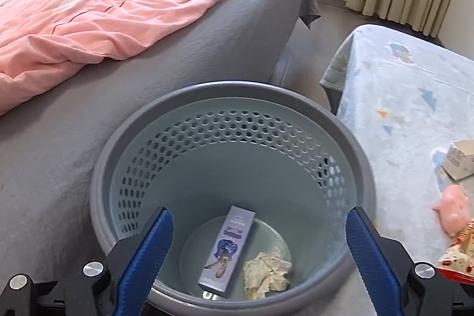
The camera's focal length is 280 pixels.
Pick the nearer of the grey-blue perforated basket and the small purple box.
The grey-blue perforated basket.
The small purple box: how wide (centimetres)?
4.6 centimeters.
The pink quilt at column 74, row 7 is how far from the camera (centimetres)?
34.3 centimeters.
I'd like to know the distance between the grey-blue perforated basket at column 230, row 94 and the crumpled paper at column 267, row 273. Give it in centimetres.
26.4 centimeters.
